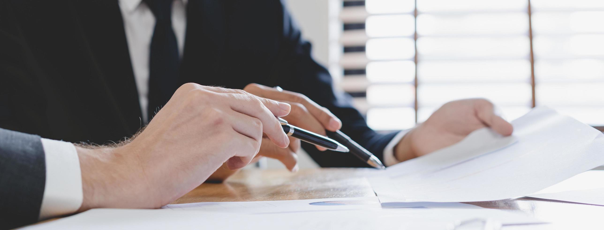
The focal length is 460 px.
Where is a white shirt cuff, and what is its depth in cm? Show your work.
Pixel: (61, 180)
Opposite edges: (60, 215), (62, 141)
Span in pixels = √((62 − 60)² + (215 − 141)²) = 74 px
True span ≈ 6.8 cm
Depth = focal length × true span / span in pixels = 460 × 6.8 / 74 = 42.3 cm
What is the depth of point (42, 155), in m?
0.419
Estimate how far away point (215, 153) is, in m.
0.496
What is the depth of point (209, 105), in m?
0.513
